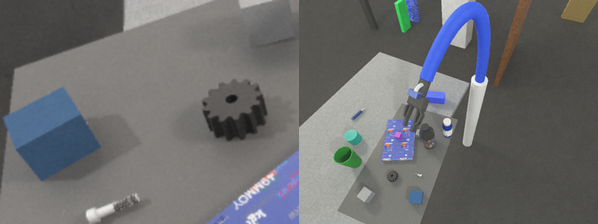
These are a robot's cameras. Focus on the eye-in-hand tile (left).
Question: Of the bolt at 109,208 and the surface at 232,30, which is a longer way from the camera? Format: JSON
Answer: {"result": "surface at 232,30"}

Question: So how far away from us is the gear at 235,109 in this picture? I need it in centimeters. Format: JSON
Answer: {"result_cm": 30.7}

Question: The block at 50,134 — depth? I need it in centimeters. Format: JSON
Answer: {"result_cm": 33.7}

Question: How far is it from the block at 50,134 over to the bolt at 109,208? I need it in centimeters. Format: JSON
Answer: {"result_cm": 6.8}

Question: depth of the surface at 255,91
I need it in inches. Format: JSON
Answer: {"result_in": 12.3}

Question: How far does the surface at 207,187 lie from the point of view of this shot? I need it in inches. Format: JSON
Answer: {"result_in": 11.6}

